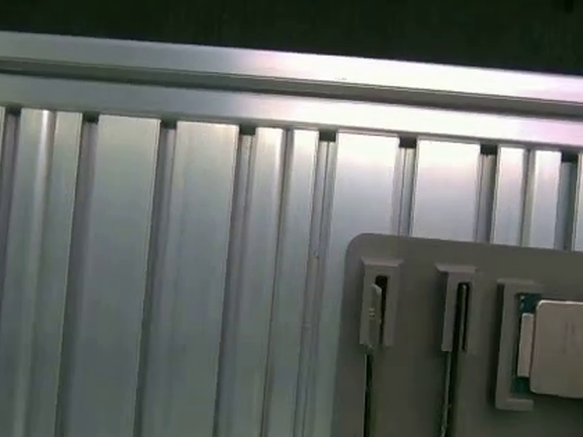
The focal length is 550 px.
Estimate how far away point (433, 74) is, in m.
0.267
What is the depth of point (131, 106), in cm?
27.1
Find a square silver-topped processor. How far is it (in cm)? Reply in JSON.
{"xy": [578, 332], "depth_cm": 24.1}
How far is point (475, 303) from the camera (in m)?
0.246
